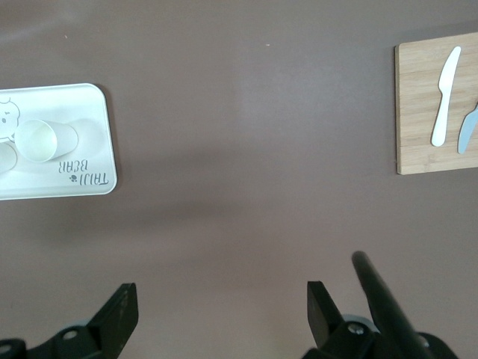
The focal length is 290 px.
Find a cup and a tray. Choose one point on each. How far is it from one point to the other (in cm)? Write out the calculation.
Cup: pixel (37, 140), depth ≈ 53.9 cm
Tray: pixel (82, 179), depth ≈ 59.6 cm
Offset in the image plane ≈ 9.0 cm
Depth offset = 59.6 − 53.9 = 5.7 cm
Distance = √(offset in the image plane² + depth offset²) = √(9.0² + 5.7²) = 10.7 cm
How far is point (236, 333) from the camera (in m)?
0.656
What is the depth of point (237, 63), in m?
0.540
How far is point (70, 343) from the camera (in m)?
0.098
